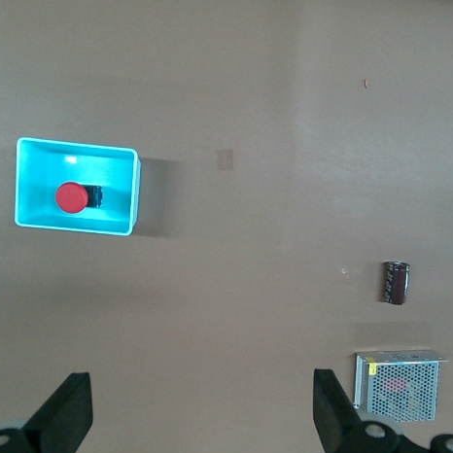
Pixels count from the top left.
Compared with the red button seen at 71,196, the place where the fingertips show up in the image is lower.
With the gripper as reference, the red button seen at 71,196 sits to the left.
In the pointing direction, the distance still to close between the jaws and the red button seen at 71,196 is 12 in.
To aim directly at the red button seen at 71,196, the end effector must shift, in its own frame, up.
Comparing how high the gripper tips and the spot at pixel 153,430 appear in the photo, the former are higher.
